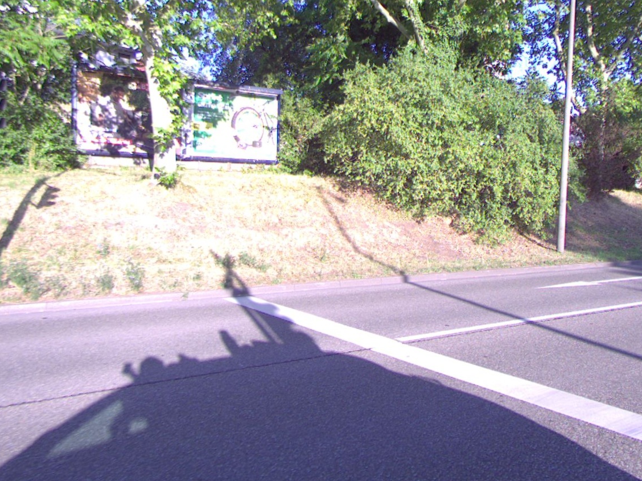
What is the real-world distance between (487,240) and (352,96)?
584cm

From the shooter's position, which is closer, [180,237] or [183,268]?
[183,268]

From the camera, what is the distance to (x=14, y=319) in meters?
7.13

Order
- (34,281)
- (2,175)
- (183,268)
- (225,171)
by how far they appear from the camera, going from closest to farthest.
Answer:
(34,281) → (183,268) → (2,175) → (225,171)

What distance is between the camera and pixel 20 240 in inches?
418

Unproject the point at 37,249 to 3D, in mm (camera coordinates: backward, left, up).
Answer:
(-10157, 5049, -155)

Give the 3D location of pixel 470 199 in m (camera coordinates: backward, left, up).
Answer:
(-16.94, -4.52, 1.20)

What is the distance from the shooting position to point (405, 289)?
10.1 m

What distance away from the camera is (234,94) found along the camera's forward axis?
21479 mm

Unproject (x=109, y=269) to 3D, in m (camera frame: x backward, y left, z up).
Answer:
(-9.57, 3.55, -0.47)

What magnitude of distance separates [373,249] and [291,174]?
18.8 ft

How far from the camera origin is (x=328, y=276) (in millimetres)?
10701

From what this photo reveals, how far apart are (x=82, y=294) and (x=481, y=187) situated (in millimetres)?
14628

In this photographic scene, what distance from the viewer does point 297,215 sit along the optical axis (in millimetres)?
15443

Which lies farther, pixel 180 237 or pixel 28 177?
pixel 28 177

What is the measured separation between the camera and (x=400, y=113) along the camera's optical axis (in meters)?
16.0

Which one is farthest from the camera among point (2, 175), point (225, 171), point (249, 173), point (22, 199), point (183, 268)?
point (225, 171)

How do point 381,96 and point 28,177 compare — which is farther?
point 381,96

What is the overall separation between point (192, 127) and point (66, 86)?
170 inches

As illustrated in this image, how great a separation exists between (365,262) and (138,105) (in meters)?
11.5

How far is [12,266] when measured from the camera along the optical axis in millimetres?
8016

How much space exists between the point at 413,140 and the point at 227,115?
320 inches

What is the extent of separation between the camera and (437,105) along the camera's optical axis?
648 inches
